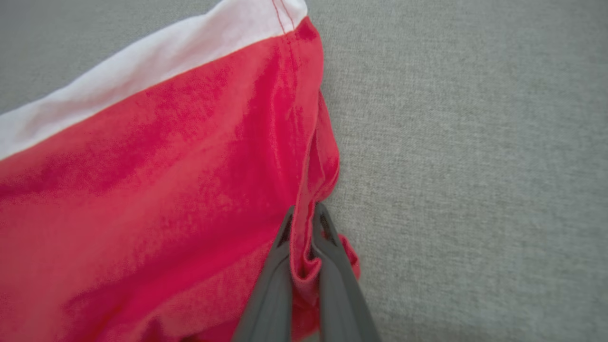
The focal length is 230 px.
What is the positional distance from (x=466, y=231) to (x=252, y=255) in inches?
3.33

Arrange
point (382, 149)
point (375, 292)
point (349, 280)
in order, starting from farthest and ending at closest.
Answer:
point (382, 149)
point (375, 292)
point (349, 280)

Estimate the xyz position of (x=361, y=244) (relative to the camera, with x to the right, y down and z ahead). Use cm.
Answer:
(2.3, 2.9, 9.0)

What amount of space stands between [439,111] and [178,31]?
155 mm

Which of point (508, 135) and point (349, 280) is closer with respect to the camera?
point (349, 280)

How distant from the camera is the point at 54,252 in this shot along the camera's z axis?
0.111 m

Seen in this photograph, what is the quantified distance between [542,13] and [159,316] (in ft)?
0.867

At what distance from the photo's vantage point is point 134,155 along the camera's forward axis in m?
0.126

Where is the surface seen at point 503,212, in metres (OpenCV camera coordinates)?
(0.080, 0.016, 0.090)

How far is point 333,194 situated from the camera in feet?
0.325

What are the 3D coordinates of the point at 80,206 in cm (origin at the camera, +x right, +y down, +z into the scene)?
(-11.7, 1.9, 12.0)

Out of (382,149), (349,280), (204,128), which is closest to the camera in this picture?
(349,280)

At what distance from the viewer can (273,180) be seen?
109 mm

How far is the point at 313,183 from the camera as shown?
10.1cm

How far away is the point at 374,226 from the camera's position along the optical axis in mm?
92

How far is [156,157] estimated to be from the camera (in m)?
0.125

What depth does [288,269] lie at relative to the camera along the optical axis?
68mm

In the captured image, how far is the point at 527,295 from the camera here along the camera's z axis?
0.259ft

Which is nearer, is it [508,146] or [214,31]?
[508,146]

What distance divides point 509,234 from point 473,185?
0.072 feet

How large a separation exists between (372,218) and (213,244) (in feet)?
0.225

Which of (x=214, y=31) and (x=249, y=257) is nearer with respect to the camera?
(x=249, y=257)

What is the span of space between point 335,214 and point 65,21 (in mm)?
265
